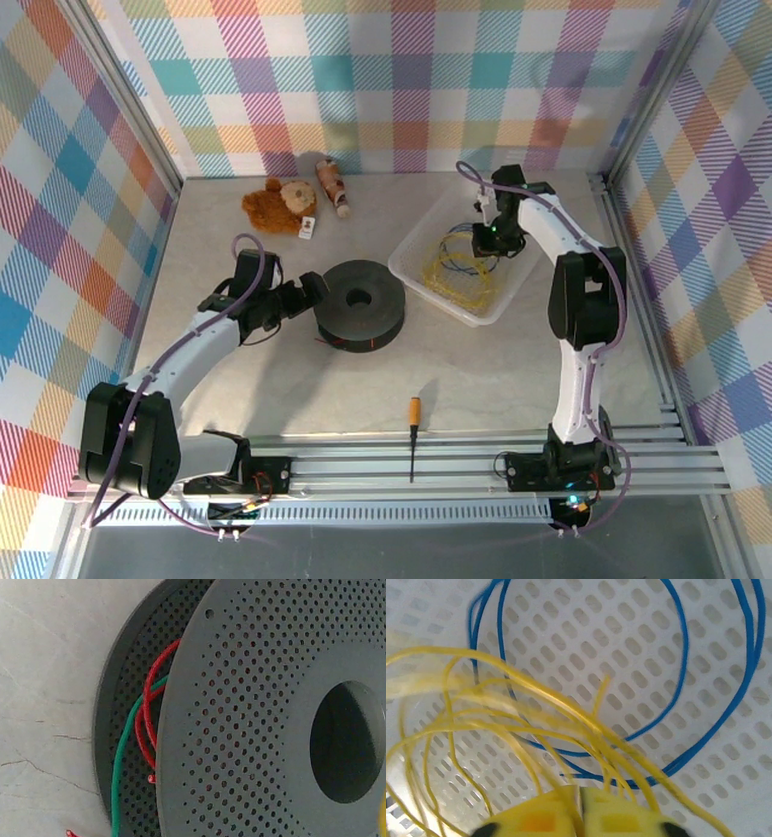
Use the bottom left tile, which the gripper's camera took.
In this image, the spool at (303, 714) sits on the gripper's right.
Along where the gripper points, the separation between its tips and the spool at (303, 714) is 6.6cm.
